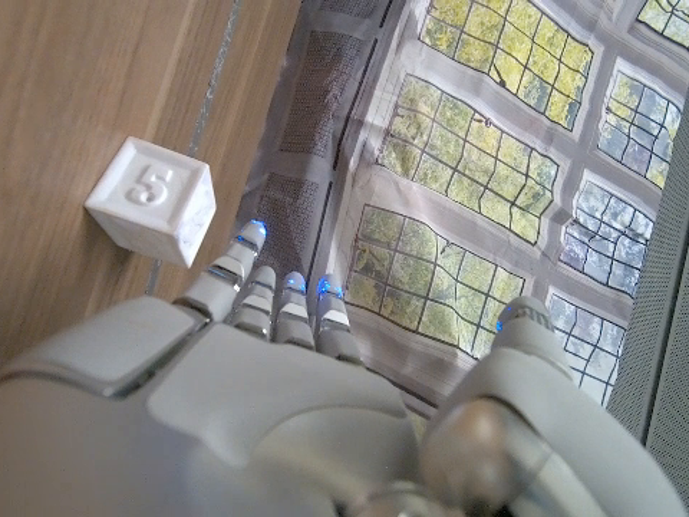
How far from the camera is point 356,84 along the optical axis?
55.5 cm

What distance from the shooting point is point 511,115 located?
0.613m

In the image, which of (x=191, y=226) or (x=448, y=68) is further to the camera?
(x=448, y=68)

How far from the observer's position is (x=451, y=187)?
1.880ft

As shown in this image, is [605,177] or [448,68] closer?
[448,68]

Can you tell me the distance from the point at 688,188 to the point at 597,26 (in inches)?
43.21

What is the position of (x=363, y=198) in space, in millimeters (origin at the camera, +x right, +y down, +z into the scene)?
(31, -91, 539)

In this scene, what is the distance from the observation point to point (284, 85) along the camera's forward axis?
0.585 m

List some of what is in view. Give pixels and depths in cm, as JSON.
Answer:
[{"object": "white block", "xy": [152, 200], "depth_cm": 19.3}]

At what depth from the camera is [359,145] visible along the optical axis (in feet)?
1.787

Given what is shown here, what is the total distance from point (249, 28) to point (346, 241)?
1.010 ft

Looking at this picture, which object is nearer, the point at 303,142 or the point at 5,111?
the point at 5,111

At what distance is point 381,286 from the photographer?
545mm

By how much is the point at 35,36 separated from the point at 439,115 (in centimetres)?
54.4

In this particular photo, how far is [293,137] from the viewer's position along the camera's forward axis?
0.560m

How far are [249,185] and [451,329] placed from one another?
417 mm

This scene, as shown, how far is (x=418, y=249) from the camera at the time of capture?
1.738 ft

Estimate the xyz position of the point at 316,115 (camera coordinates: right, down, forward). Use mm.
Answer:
(-49, -224, 550)
